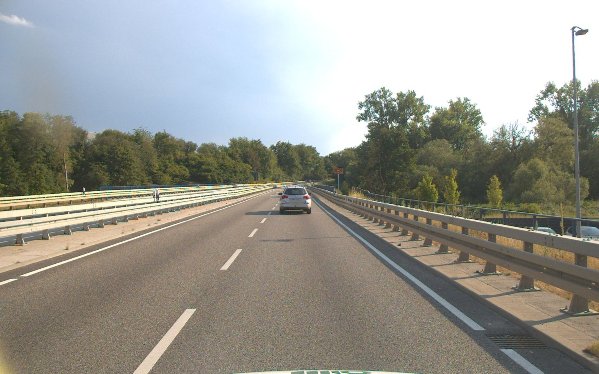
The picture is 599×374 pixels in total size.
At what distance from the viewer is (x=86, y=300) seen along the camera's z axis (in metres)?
7.19

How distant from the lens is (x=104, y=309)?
6.70 meters

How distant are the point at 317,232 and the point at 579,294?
42.5 ft

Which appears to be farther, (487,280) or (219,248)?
(219,248)

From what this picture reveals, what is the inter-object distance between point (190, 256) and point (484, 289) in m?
6.74

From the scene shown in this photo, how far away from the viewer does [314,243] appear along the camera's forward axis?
14.5 m

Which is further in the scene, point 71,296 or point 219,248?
point 219,248

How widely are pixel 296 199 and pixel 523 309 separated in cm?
2081

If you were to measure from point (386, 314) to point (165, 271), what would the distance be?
4909 millimetres

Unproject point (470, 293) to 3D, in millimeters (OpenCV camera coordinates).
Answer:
(2431, 1530, 7387)

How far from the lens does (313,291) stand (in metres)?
7.84

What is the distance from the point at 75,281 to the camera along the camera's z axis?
28.8 ft

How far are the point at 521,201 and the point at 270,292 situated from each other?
6880 centimetres

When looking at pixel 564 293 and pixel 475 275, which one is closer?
pixel 564 293

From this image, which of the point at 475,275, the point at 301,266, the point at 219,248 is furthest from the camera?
the point at 219,248

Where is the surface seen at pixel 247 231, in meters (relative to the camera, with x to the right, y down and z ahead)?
(-2.10, 1.64, 18.48)

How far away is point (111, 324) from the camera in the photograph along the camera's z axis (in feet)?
19.6

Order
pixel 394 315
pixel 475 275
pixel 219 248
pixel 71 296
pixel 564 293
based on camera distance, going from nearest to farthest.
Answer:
pixel 564 293
pixel 394 315
pixel 71 296
pixel 475 275
pixel 219 248

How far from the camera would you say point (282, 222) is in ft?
75.8

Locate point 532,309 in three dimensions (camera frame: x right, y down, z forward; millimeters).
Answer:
(2891, 1522, 6387)

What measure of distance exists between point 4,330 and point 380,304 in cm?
464

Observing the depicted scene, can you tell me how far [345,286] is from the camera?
26.9ft

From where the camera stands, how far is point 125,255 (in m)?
11.8
